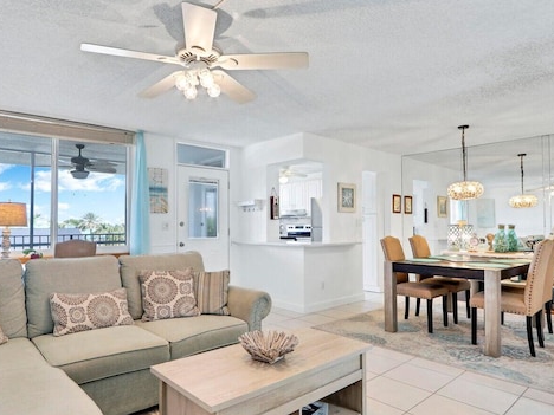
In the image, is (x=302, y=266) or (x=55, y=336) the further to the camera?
(x=302, y=266)

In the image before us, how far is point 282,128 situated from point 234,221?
1.82 meters

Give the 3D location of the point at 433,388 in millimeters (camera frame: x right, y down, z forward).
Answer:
(1106, 1290, 2711)

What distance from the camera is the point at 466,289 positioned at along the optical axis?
180 inches

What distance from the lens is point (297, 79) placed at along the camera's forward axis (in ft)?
10.4

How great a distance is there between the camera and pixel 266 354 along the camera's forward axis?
68.8 inches

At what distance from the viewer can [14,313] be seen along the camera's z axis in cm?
224

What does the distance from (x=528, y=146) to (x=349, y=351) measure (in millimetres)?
4934

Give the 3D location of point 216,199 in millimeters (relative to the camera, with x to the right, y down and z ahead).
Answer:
(-958, -125, 5707)

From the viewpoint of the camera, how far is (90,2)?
6.56 feet

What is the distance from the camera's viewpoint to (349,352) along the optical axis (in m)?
1.97

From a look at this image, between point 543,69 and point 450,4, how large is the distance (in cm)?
146

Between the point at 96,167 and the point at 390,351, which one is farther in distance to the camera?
the point at 96,167

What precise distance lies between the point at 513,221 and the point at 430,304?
8.24ft

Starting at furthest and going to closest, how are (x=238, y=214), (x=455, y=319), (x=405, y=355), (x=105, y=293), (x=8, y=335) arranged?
1. (x=238, y=214)
2. (x=455, y=319)
3. (x=405, y=355)
4. (x=105, y=293)
5. (x=8, y=335)

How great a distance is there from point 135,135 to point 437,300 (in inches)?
196

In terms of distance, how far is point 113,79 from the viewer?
10.0 ft

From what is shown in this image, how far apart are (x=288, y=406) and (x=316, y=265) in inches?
137

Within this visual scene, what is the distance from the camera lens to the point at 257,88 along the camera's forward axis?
11.0ft

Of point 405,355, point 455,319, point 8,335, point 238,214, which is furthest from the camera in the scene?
point 238,214

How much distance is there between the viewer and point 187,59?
84.6 inches

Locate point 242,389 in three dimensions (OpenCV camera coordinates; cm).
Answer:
(-14, 74, 148)
